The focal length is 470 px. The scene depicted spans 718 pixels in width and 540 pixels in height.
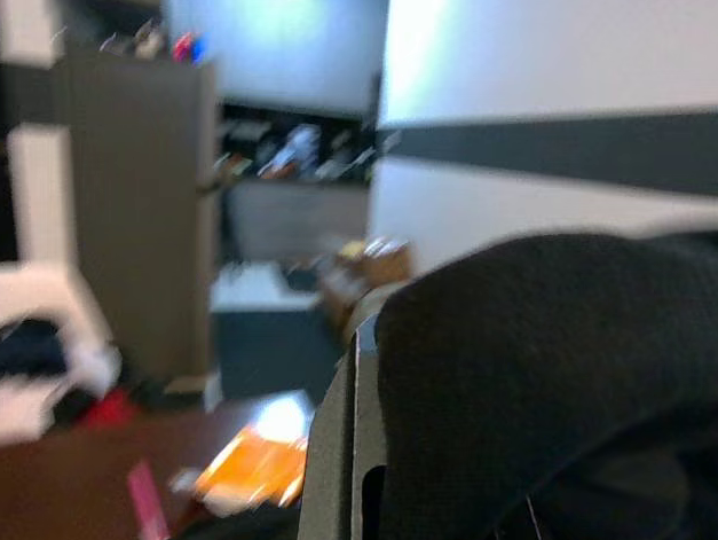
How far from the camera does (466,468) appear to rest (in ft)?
0.21

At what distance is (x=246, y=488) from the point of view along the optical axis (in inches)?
23.69

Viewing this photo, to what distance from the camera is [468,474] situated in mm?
65

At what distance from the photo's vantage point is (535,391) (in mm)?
67

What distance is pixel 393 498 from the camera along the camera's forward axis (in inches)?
2.53

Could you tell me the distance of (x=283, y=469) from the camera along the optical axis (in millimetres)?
636

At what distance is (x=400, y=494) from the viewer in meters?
0.06

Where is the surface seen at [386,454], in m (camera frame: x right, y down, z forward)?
(0.004, 0.027, 0.067)

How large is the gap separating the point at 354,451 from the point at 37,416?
40.62 inches

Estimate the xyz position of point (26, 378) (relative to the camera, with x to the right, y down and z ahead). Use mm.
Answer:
(-698, 229, 976)

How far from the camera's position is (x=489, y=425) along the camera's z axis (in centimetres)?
6.7

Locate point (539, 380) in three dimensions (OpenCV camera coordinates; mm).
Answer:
(27, 16, 68)

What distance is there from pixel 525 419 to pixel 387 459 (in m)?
0.02

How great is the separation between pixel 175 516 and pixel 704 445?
611 mm

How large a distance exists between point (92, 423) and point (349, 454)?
1.03 metres

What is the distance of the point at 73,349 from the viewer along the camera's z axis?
1036mm
